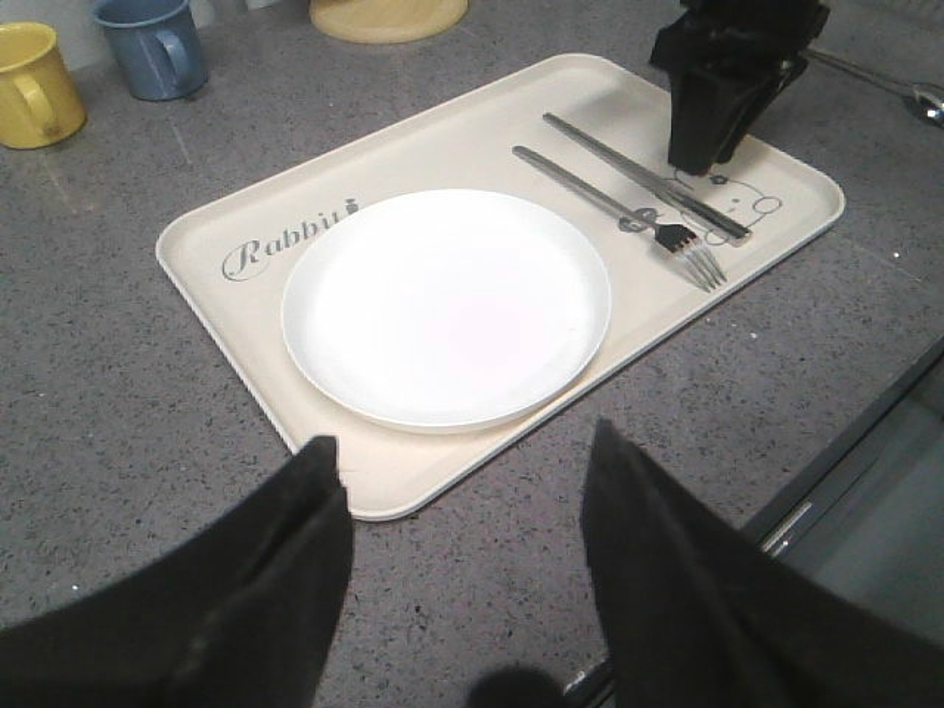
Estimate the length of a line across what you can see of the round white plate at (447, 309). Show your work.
Physical size: about 18.0 cm
Opposite edges: (282, 310), (609, 310)
Size in the image = 609 - 282 = 327 px
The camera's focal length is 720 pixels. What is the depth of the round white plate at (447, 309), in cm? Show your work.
Distance from the camera = focal length * physical size / size in the image = 720 * 18.0 / 327 = 39.6 cm
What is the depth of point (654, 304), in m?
0.413
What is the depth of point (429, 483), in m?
0.342
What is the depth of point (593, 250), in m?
0.419
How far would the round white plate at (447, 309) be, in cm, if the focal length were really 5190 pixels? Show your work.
Distance from the camera = focal length * physical size / size in the image = 5190 * 18.0 / 327 = 285.7 cm
